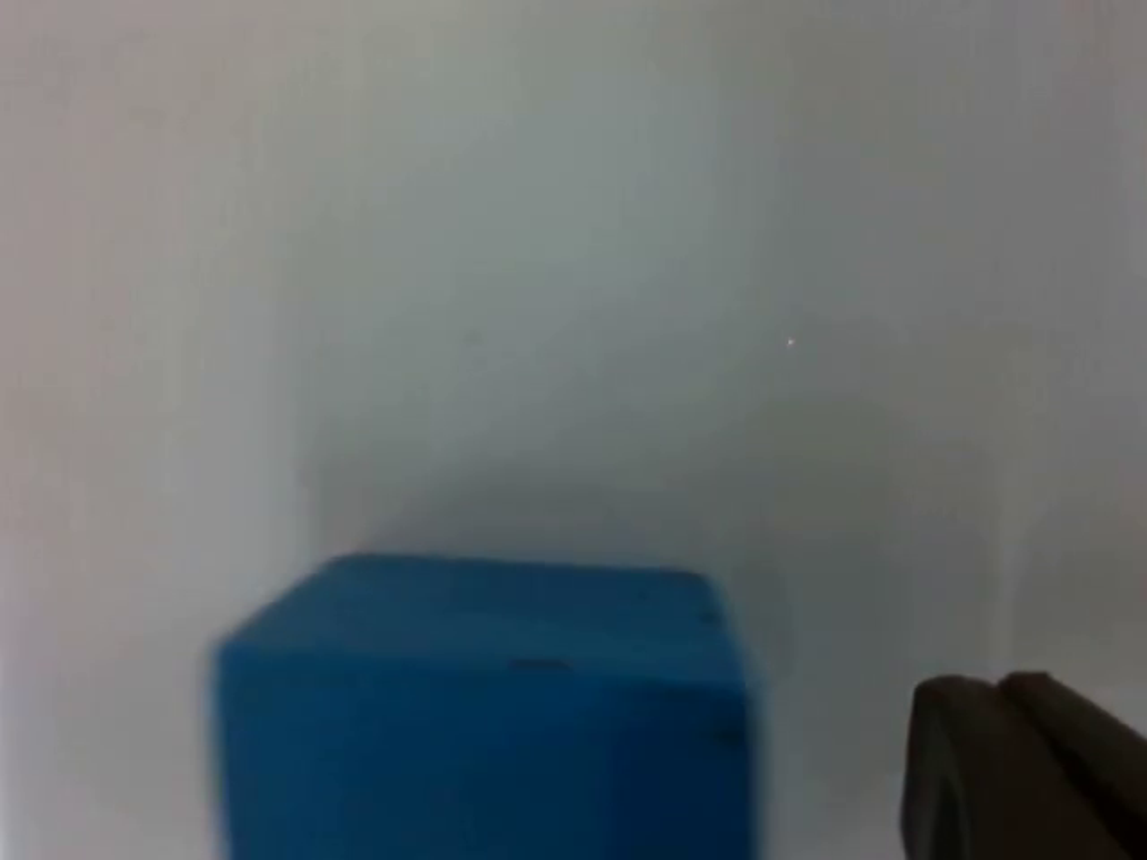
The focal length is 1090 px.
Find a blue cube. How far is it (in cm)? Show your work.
Location: (420, 708)
Edge pixels: (217, 707), (750, 707)
Size in pixels = 750 - 217 = 533 px
Actual size ~ 4.9 cm
Distance = focal length * actual size / size in pixels = 1090 * 4.9 / 533 = 10.0 cm
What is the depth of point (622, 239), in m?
0.146
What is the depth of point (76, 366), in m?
0.151
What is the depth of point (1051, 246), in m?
0.143
